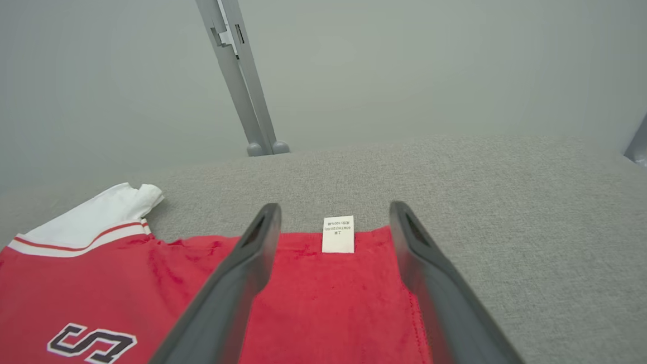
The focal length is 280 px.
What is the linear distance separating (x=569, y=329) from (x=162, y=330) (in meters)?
0.271

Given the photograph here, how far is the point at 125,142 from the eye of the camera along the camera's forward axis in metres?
0.731

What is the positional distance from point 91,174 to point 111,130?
0.630ft

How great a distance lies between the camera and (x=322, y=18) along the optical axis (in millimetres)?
546

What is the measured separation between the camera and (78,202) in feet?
1.200

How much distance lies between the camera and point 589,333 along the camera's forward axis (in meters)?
0.162

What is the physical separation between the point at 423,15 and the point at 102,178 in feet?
2.078

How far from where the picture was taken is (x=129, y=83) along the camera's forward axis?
2.091 feet

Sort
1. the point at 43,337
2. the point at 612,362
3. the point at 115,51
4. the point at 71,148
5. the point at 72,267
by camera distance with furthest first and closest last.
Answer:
1. the point at 71,148
2. the point at 115,51
3. the point at 72,267
4. the point at 43,337
5. the point at 612,362

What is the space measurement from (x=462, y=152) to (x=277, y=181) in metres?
0.233

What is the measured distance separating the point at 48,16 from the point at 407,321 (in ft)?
2.791

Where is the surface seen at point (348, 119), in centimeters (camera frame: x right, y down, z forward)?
(6.0, -15.1, 67.3)

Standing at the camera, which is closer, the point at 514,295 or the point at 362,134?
the point at 514,295

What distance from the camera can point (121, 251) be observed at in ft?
0.814

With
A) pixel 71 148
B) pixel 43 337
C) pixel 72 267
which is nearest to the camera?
pixel 43 337

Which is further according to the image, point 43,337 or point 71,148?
point 71,148

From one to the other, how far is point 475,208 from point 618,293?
0.113 m

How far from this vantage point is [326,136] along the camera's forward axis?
2.309 ft

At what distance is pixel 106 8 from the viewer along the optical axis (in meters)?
0.545

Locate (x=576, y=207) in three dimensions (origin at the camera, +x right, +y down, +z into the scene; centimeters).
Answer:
(23.3, 2.3, 24.6)

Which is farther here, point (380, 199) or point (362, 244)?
point (380, 199)

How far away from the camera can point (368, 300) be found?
0.620 ft

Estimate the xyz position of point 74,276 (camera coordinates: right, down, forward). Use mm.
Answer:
(-229, 86, 245)
